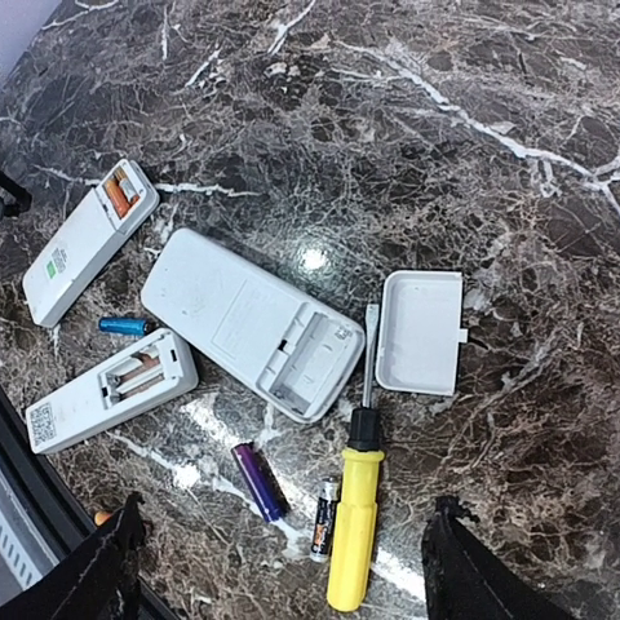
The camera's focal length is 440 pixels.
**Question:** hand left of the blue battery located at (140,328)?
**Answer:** No

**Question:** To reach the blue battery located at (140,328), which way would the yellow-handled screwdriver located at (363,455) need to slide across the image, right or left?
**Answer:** Left

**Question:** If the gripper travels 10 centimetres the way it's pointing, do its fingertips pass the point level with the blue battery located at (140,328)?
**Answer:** No

